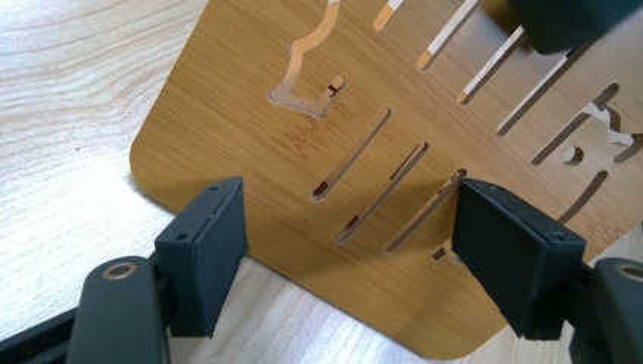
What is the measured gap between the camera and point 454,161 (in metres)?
0.089

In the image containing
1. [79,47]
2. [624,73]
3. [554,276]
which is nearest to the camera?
[554,276]

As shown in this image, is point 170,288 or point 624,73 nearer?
point 170,288

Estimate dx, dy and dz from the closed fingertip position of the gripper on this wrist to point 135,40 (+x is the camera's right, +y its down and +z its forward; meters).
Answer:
(-0.079, -0.061, 0.009)

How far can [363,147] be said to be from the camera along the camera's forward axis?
0.088m

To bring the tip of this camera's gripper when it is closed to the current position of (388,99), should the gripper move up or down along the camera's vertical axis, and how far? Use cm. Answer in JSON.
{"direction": "up", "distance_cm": 2.9}

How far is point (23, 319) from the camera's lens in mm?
79

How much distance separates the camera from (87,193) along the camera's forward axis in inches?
3.77

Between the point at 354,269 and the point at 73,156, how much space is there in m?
0.091

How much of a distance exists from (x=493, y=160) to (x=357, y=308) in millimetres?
63

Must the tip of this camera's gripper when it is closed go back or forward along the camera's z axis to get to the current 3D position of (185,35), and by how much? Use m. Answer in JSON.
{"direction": "forward", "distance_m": 0.021}

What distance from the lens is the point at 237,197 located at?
0.086 meters

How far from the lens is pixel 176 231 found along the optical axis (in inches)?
2.53

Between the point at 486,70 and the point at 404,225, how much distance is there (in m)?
0.046

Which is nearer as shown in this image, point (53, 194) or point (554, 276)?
point (554, 276)

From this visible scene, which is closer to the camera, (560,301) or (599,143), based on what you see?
(560,301)

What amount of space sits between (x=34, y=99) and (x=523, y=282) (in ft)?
0.457

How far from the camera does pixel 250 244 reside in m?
0.098

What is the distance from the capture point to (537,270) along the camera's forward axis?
2.46 inches

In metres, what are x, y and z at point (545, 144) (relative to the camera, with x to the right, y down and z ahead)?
(0.061, -0.010, 0.089)

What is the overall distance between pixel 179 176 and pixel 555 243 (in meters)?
0.088

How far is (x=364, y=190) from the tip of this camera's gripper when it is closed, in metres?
0.022

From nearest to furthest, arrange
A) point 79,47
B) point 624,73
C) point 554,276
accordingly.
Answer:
point 554,276 → point 624,73 → point 79,47

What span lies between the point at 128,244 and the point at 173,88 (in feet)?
0.157

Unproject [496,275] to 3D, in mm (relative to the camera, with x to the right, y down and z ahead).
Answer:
(40, 22, 76)

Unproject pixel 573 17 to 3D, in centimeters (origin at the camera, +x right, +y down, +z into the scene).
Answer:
(4.9, -3.2, 6.3)

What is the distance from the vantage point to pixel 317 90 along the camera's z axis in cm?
8.3
